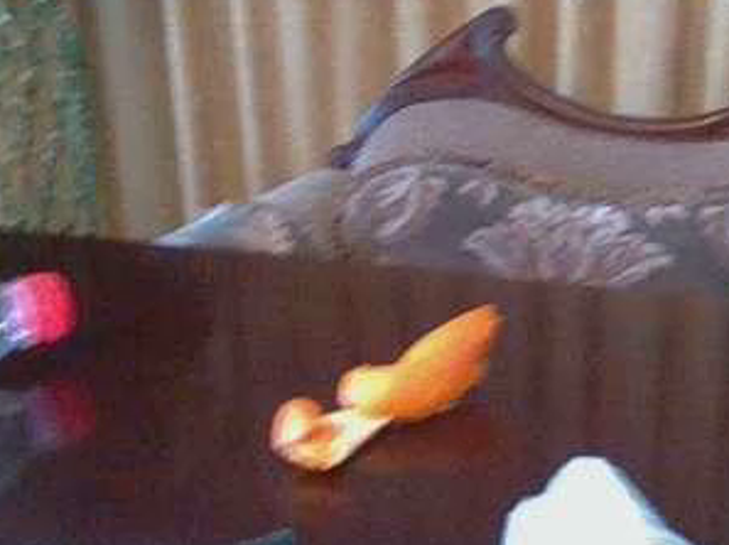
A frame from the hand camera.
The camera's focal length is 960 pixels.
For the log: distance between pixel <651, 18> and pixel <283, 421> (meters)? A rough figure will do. 1.9
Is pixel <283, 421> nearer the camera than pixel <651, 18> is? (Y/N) Y
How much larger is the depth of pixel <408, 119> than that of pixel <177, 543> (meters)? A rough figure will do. 1.5
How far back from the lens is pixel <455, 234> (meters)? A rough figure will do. 1.5
